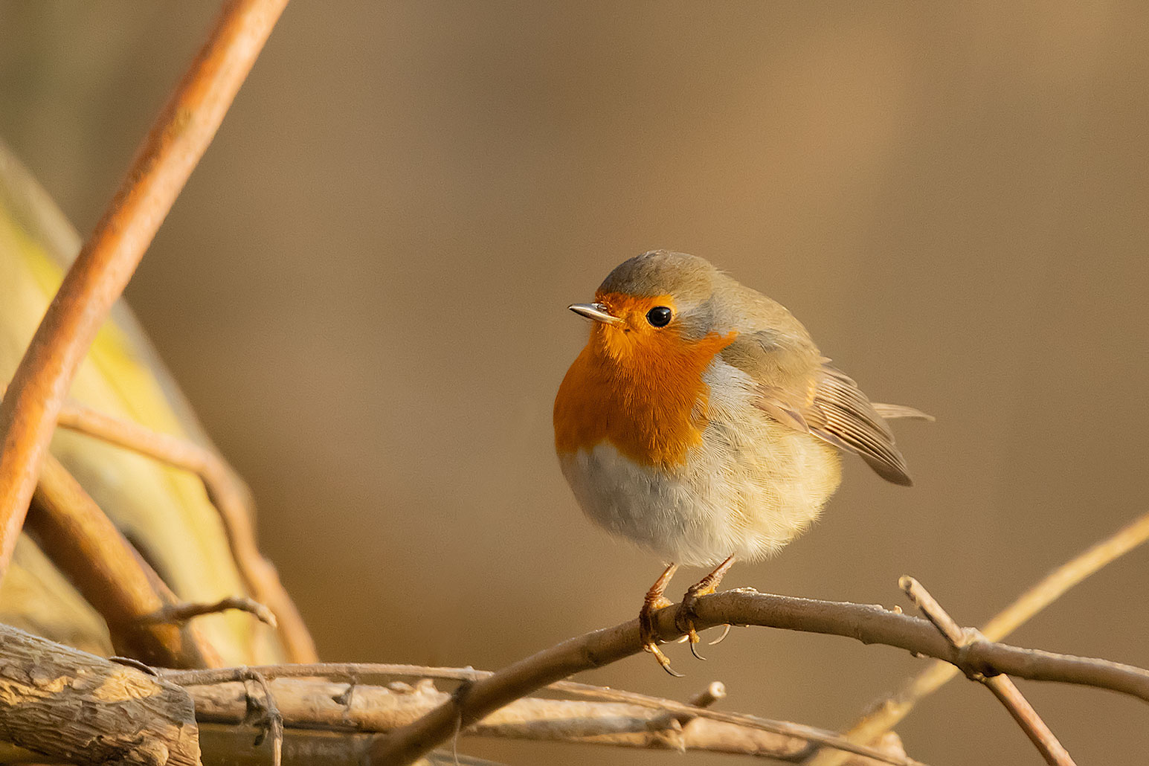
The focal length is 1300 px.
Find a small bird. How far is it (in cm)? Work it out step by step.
Position in the image: (706, 423)
Edges: (613, 271), (781, 546)
Size in pixels = sqrt((781 - 613)^2 + (546 - 271)^2) = 322 px
Actual size ≈ 8.6 cm
Depth = focal length * actual size / size in pixels = 1300 * 8.6 / 322 = 34.7 cm
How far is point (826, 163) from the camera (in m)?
0.480
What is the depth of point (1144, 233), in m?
0.451
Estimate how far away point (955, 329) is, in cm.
47.1
